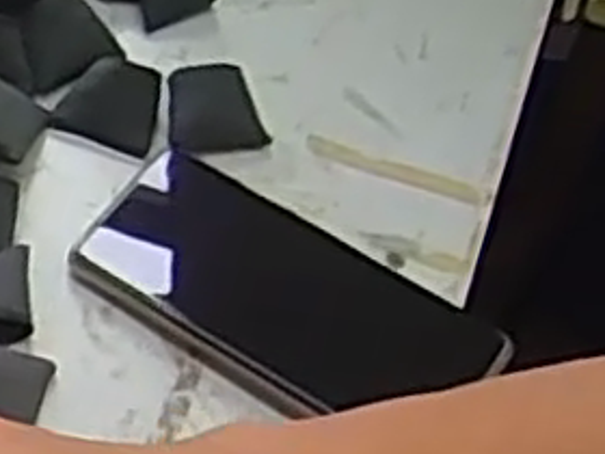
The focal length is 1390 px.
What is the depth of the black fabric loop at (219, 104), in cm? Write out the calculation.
Endpoints: (167, 137), (270, 137)
Actual span ≈ 4.4 cm
Apparent span = 270 − 167 = 103 px
Depth = focal length × actual span / apparent span = 1390 × 4.4 / 103 = 59.4 cm
